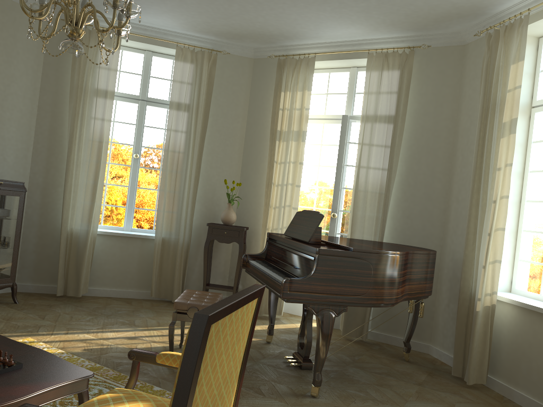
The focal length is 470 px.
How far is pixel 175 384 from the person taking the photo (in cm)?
143

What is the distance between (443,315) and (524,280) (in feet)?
3.12

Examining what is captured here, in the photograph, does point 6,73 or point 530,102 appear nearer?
point 530,102

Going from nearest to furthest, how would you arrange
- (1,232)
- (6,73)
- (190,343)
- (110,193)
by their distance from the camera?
(190,343)
(1,232)
(6,73)
(110,193)

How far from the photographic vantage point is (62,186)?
6031mm

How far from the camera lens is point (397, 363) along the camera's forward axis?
4.77 meters

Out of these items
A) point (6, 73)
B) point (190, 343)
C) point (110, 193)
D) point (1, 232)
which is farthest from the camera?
point (110, 193)

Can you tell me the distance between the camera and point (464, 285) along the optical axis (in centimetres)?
453

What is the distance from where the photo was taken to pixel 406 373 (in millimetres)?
4482

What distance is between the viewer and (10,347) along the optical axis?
257 centimetres

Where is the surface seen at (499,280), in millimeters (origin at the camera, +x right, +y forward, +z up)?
(2229, 4601, -755)

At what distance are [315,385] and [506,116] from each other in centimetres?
287

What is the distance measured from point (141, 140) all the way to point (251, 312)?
5.12 meters

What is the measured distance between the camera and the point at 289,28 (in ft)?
18.7

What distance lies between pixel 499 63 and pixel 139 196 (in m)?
4.71

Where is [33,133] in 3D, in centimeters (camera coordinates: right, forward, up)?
(-300, 592, 88)

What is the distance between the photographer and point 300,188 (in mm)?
5978

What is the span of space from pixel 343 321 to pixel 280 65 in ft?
11.1

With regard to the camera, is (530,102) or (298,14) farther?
(298,14)

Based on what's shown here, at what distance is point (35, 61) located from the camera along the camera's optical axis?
585 centimetres

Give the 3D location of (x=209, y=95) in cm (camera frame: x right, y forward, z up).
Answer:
(-83, 633, 146)

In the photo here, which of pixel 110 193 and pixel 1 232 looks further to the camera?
pixel 110 193

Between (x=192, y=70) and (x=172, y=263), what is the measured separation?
2.59 metres
